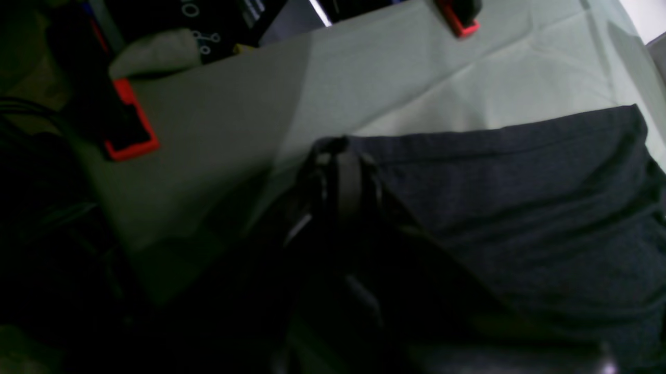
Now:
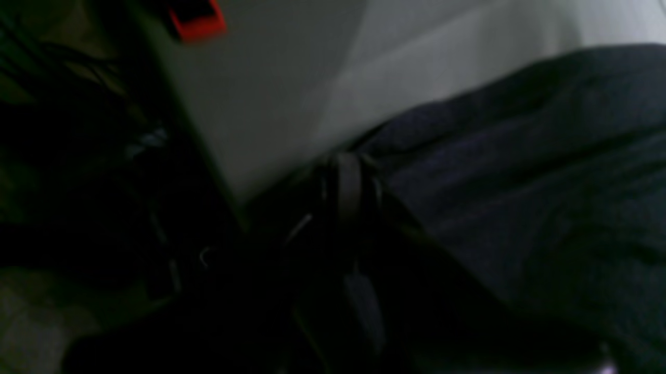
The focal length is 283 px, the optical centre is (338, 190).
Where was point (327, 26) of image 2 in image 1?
[255, 136]
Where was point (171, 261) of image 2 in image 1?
[128, 320]
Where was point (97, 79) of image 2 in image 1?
[58, 132]
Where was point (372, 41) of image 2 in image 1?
[298, 147]
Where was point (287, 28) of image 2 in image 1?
[218, 141]
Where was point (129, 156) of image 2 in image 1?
[87, 210]
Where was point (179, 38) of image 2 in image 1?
[112, 159]
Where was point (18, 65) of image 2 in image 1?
out of view
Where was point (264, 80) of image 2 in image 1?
[194, 190]
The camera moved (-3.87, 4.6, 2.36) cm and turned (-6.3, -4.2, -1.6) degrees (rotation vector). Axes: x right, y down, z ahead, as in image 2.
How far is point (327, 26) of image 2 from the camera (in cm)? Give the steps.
Same point in image 1: (255, 136)
Lens distortion: small
Without the rotation = (255, 136) rotated by (6.3, 4.2, 1.6) degrees = (277, 102)
Parallax in y = 102 - 26 = 76 px
Pixels from centre = 102 - 190 = -88 px
Depth = (focal length * move down - pixels from centre * move ahead) / parallax = (283 * 4.6 - (-88) * 2.36) / 76 = (1301.8 - (-207.68)) / 76 = 1509.48 / 76 = 19.9 cm
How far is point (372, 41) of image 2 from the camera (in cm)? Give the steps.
Same point in image 1: (298, 147)
Lens distortion: small
Without the rotation = (298, 147) rotated by (6.3, 4.2, 1.6) degrees = (320, 114)
Parallax in y = 114 - 41 = 73 px
Pixels from centre = 114 - 190 = -76 px
Depth = (focal length * move down - pixels from centre * move ahead) / parallax = (283 * 4.6 - (-76) * 2.36) / 73 = (1301.8 - (-179.36)) / 73 = 1481.16 / 73 = 20.3 cm
